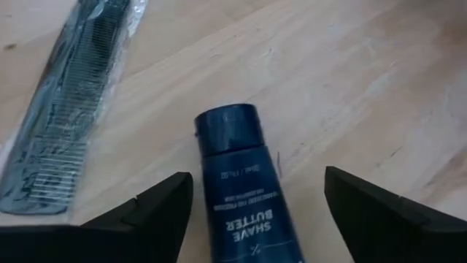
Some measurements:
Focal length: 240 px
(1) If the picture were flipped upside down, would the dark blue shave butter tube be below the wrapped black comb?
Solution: no
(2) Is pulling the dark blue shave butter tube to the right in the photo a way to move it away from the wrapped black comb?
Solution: yes
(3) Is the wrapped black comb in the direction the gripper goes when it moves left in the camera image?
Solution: yes
